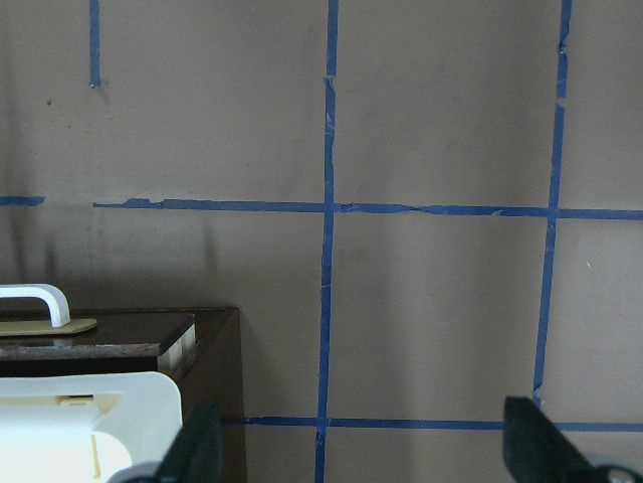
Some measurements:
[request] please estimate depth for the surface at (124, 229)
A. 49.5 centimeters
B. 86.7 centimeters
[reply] A
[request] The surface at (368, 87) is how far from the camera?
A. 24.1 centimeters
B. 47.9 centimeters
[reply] B
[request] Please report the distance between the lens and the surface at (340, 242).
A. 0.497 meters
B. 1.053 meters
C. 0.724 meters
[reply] A
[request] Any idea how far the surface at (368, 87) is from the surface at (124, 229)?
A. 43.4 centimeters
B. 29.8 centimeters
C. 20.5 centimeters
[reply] B
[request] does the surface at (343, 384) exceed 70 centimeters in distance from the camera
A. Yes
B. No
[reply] B
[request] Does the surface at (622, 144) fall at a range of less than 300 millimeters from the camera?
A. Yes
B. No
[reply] B
